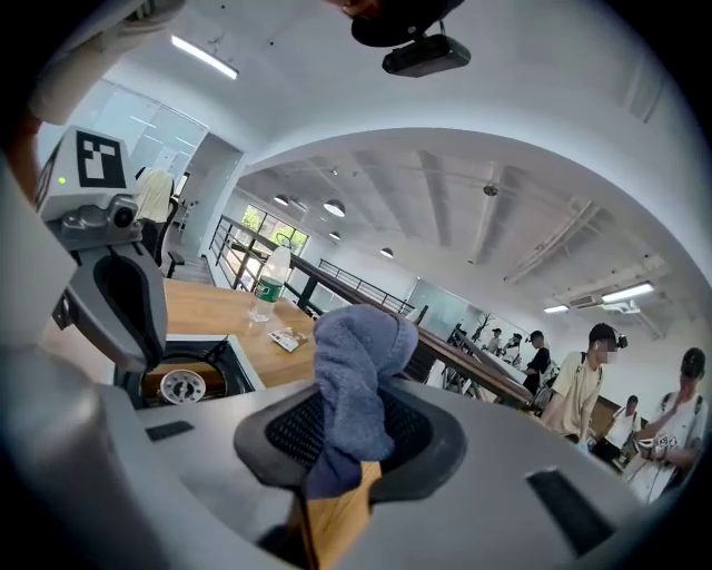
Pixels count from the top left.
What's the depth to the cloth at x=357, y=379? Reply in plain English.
The z-distance from the camera to the cloth at x=357, y=379 is 0.08 meters.
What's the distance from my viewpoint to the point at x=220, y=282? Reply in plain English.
Along the camera's viewing axis, the point at x=220, y=282 is 2.07 meters out.
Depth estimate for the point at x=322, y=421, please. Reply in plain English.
The distance from the camera to the point at x=322, y=421 is 0.08 meters.
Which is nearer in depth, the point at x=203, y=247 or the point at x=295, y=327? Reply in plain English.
Comparing the point at x=203, y=247 and the point at x=295, y=327, the smaller distance from the camera belongs to the point at x=295, y=327.
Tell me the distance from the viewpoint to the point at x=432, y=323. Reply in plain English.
The point at x=432, y=323 appears at a camera distance of 5.90 meters.
